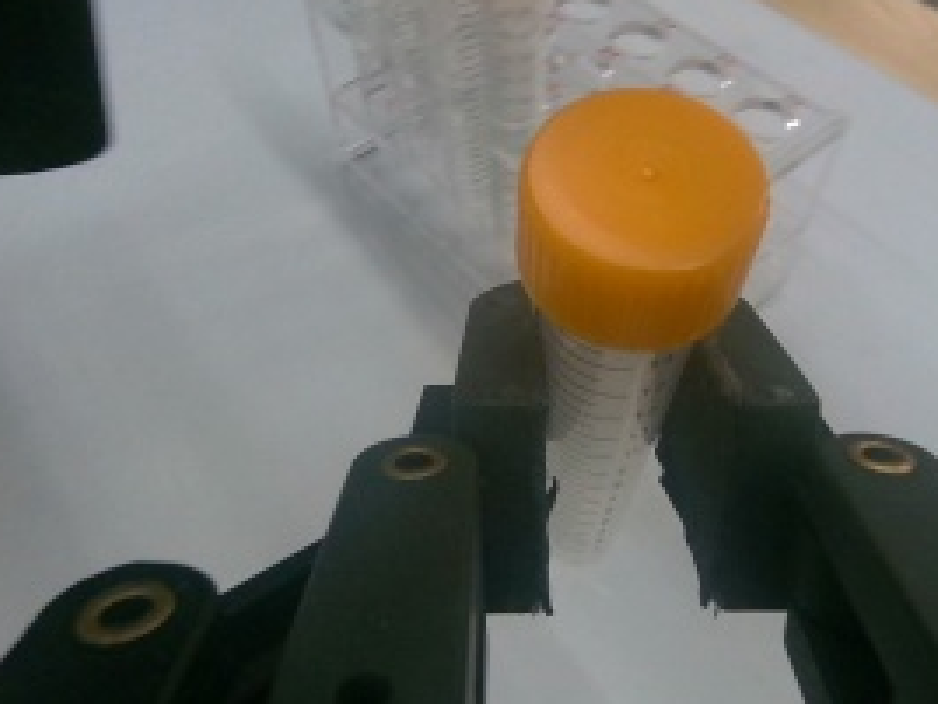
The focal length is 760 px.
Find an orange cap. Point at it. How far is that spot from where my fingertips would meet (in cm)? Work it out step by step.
Where the fingertips would meet: pixel (609, 398), depth ≈ 11.2 cm
Orange cap: pixel (645, 169), depth ≈ 5.8 cm
Ahead = object depth − fingertip depth = 5.8 − 11.2 = -5.4 cm
Right of the fingertips ≈ -0.1 cm
Down from the fingertips ≈ -2.1 cm
Distance = √(ahead² + right² + down²) = √((-5.4)² + (-0.1)² + (-2.1)²) = 5.8 cm
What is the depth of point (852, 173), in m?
0.300
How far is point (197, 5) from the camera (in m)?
0.354
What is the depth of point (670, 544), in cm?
21.1
